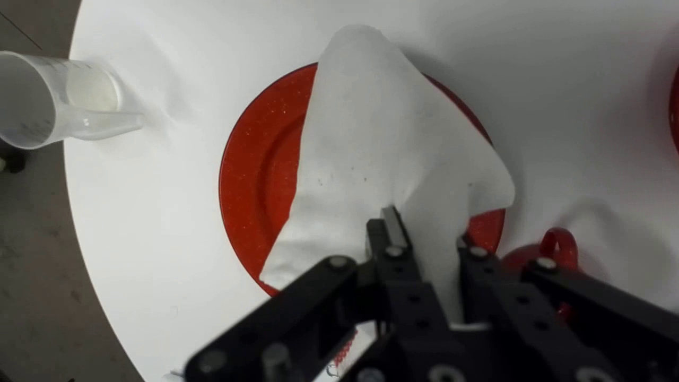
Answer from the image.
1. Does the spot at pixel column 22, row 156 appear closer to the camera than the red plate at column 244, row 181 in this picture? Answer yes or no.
no
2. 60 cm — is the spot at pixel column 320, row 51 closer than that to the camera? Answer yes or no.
yes
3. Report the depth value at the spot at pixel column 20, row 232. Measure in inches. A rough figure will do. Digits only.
62
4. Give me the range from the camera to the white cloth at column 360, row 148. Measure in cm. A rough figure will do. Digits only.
18
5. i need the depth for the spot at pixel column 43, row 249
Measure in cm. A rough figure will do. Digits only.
158
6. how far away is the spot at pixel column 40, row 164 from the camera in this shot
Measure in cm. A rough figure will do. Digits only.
144
